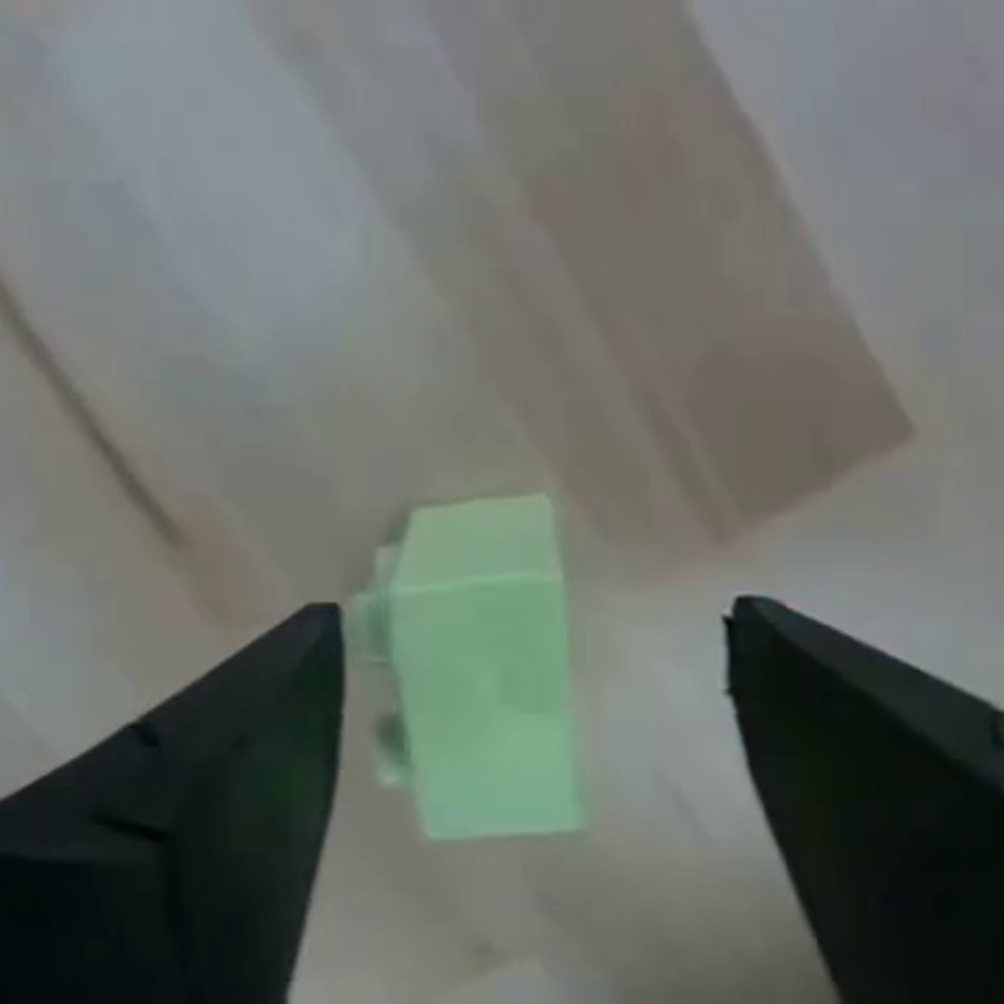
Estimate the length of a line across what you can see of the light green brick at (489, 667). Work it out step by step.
True span ~ 2.0 cm
Endpoints: (393, 675), (566, 662)
Apparent span = sqrt((566 - 393)**2 + (675 - 662)**2) = 173 px
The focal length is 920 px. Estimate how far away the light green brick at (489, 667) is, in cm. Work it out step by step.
Distance = focal length * true span / apparent span = 920 * 2.0 / 173 = 10.6 cm
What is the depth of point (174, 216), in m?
0.125
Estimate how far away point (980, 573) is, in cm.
13.1
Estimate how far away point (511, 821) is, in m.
0.115
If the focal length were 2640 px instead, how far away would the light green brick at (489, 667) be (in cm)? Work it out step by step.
Distance = focal length * true span / apparent span = 2640 * 2.0 / 173 = 30.5 cm
